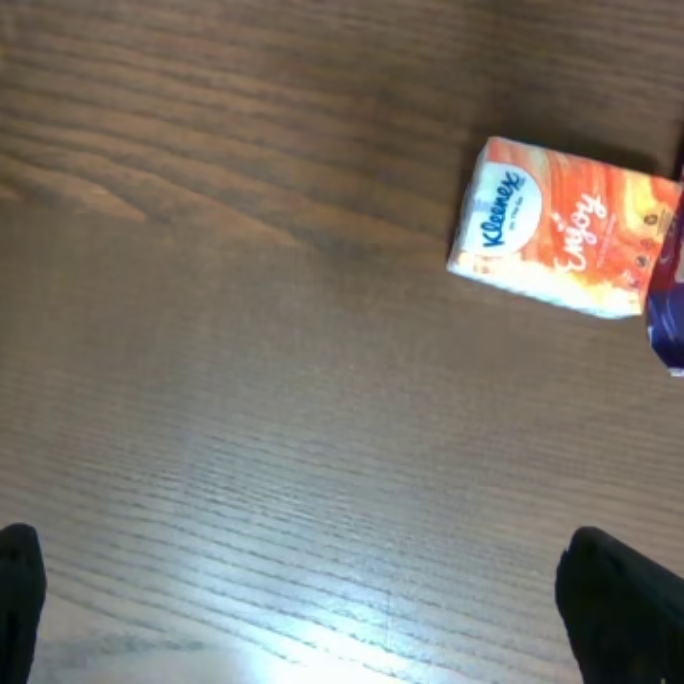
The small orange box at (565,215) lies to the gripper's right.
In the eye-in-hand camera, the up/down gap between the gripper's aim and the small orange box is 0.014 metres up.
